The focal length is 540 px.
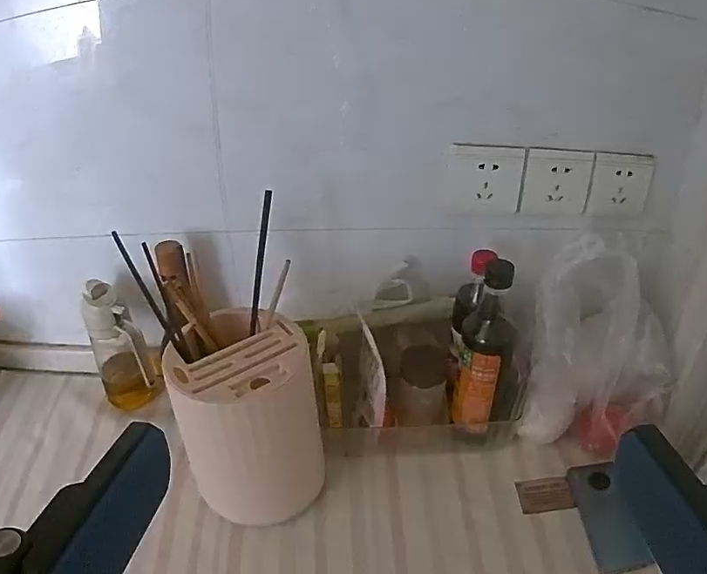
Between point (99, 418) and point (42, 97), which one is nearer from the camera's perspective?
point (42, 97)

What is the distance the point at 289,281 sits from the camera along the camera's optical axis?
696 millimetres

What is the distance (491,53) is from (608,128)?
176 millimetres

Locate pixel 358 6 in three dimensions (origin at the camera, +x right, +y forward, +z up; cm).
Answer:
(0.1, 50.5, 29.5)

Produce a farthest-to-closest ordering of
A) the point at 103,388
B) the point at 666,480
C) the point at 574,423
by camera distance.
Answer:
the point at 103,388, the point at 574,423, the point at 666,480

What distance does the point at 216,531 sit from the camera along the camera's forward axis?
569 mm

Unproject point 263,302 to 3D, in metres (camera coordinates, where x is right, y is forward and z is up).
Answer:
(-0.122, 0.718, -0.021)

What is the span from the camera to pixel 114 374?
0.688 metres

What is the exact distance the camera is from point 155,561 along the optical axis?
528mm

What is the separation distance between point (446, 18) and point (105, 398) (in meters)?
0.698

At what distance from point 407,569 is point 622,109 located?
1.946 feet

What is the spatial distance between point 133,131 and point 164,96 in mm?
60

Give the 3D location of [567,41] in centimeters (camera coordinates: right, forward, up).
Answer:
(23.5, 51.6, 27.7)

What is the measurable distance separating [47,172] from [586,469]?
0.807 metres

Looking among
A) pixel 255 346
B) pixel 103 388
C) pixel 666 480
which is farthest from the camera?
pixel 103 388

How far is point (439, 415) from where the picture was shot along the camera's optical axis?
65.6 centimetres

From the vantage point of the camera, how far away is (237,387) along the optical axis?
19.27 inches

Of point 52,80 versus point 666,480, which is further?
point 52,80

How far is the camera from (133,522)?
9.5cm

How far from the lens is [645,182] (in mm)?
610

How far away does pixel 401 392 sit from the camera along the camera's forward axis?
628 millimetres

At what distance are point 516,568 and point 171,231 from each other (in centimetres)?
58.5
